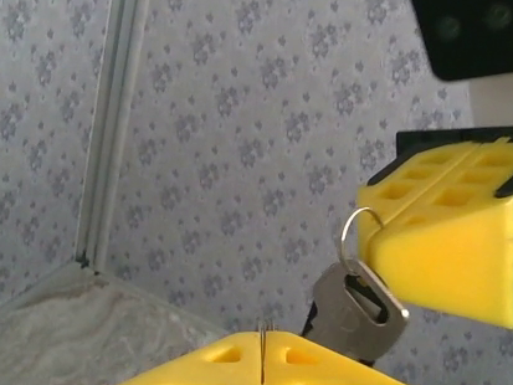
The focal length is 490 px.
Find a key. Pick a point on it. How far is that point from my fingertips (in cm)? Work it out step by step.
Where the fingertips would meet: pixel (261, 361), depth ≈ 9.3 cm
Key: pixel (360, 327), depth ≈ 12.5 cm
Ahead = object depth - fingertip depth = 12.5 - 9.3 = 3.2 cm
Right of the fingertips ≈ 2.6 cm
Down from the fingertips ≈ 0.3 cm
Total distance = √(ahead² + right² + down²) = √(3.2² + 2.6² + 0.3²) = 4.1 cm
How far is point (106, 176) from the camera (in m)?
0.85
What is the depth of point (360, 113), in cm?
68.9
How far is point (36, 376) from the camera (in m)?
0.64
